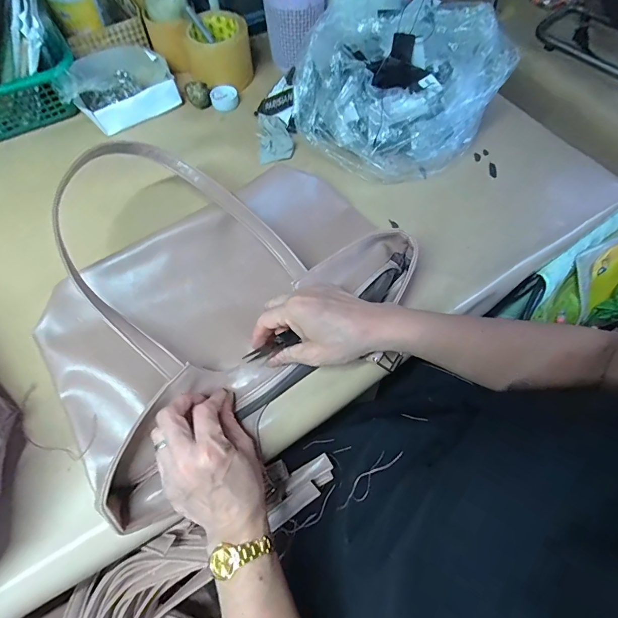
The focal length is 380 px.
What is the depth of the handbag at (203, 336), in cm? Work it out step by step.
Edge pixels: (123, 140), (123, 535)
Actual size ≈ 42.2 cm
Apparent size = 535 - 140 = 395 px
Distance from the camera = focal length × actual size / apparent size = 380 × 42.2 / 395 = 40.6 cm
